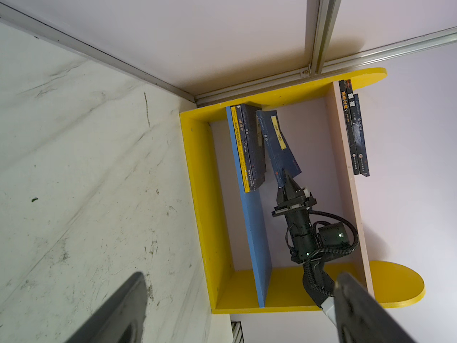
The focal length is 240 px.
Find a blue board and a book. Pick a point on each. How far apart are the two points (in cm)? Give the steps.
Blue board: pixel (250, 200), depth ≈ 66.5 cm
Book: pixel (282, 158), depth ≈ 63.9 cm
Offset across the image ≈ 13.6 cm
Depth offset = 66.5 - 63.9 = 2.6 cm
Straight-line distance = √(offset across the image² + depth offset²) = √(13.6² + 2.6²) = 13.8 cm
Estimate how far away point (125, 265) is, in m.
0.389
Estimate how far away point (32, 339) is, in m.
0.249
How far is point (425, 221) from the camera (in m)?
0.702
